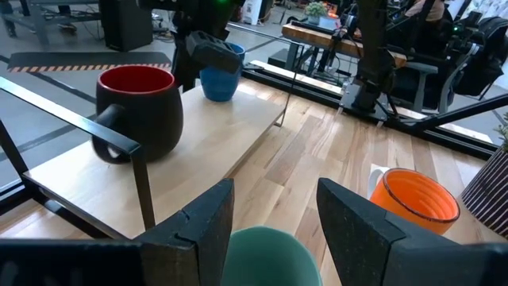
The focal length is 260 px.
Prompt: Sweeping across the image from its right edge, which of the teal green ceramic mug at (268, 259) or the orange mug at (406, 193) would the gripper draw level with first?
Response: the orange mug

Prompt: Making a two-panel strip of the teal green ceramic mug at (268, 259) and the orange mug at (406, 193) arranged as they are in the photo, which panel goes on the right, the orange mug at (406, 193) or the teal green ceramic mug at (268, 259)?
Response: the orange mug

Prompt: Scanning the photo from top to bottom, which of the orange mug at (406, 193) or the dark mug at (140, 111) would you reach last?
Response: the orange mug

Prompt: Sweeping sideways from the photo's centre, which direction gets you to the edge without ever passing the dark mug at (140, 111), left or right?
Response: right

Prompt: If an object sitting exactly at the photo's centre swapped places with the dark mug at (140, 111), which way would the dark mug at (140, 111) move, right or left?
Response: right

